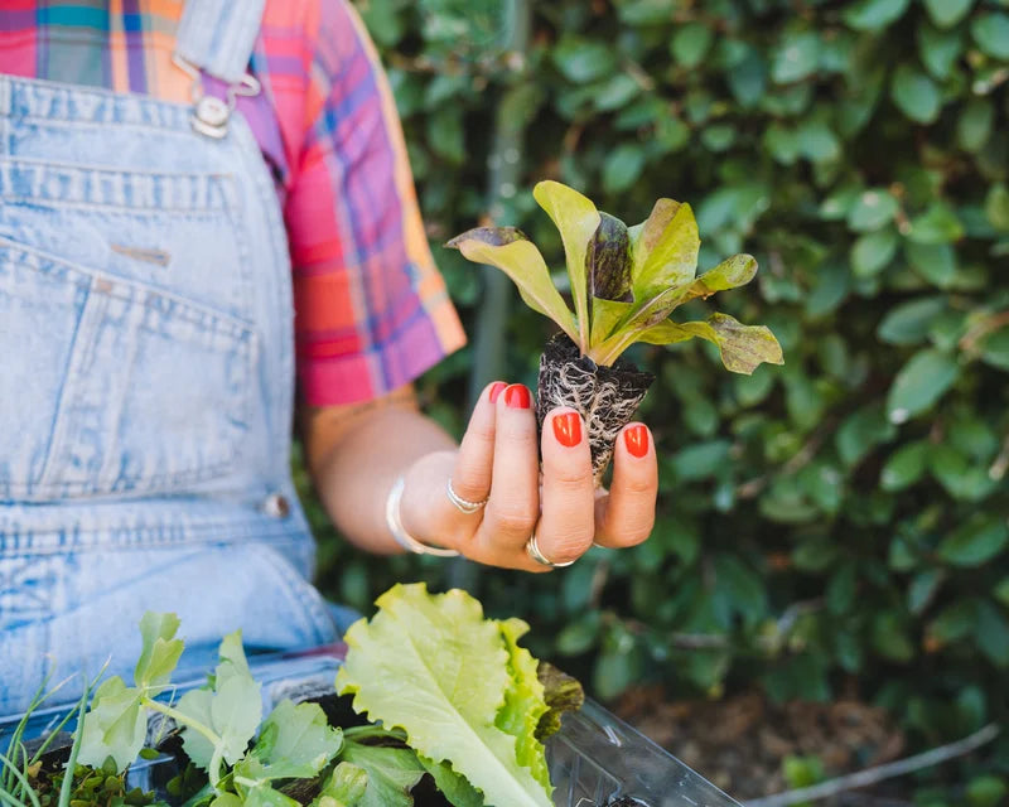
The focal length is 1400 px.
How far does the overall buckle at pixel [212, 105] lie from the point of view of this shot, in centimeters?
58.5
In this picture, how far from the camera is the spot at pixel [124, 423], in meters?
0.570
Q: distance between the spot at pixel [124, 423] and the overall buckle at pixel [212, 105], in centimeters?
13.8
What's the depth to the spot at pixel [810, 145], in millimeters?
835
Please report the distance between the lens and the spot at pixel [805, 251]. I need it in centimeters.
85.8
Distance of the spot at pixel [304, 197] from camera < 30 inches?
yes
